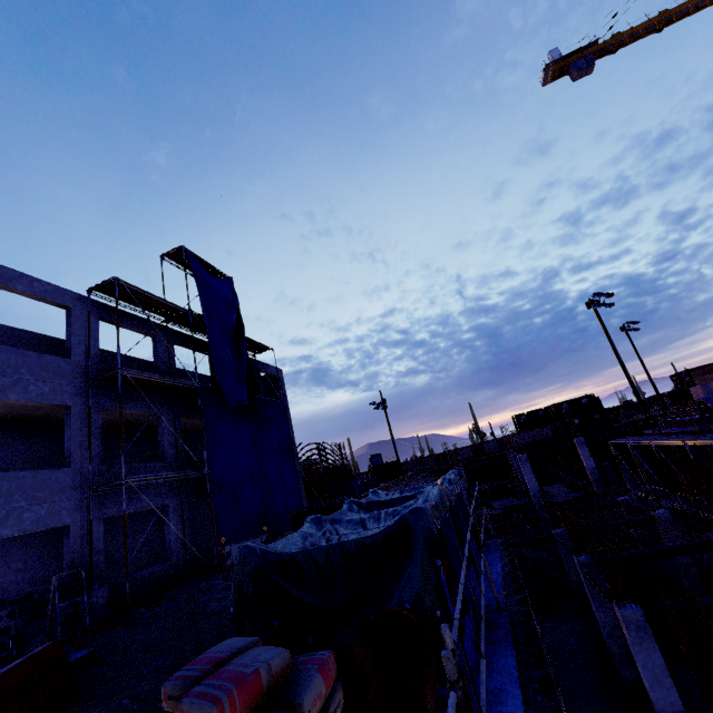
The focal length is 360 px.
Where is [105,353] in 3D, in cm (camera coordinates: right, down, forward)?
(-1360, -15, 1930)

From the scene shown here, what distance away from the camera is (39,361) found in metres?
12.3

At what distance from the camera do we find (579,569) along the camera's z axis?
1498 centimetres

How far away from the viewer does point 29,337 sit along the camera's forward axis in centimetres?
1603

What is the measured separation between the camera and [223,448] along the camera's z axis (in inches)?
671

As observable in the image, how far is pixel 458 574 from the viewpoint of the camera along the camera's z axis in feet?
16.8

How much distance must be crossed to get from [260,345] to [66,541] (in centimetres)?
1490

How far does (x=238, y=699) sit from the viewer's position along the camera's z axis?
2084mm

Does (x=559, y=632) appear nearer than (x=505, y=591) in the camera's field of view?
No

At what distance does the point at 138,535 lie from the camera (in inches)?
701

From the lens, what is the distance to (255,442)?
64.5ft

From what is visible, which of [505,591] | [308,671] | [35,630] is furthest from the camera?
[35,630]

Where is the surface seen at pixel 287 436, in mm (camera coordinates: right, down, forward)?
(-4462, 5188, 23219)

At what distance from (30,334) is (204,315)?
24.0 feet

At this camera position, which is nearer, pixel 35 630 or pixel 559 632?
pixel 35 630

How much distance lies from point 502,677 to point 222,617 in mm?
6793

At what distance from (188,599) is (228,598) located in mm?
2245

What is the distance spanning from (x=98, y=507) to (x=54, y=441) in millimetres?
5345

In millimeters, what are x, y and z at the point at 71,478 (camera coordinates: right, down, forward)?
(-9662, 4141, 12102)

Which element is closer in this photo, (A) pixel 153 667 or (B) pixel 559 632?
(A) pixel 153 667

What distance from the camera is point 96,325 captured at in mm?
14805

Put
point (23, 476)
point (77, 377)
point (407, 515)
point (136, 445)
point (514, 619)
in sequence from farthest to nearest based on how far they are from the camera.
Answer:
1. point (136, 445)
2. point (77, 377)
3. point (23, 476)
4. point (514, 619)
5. point (407, 515)

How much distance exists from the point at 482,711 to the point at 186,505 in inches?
669
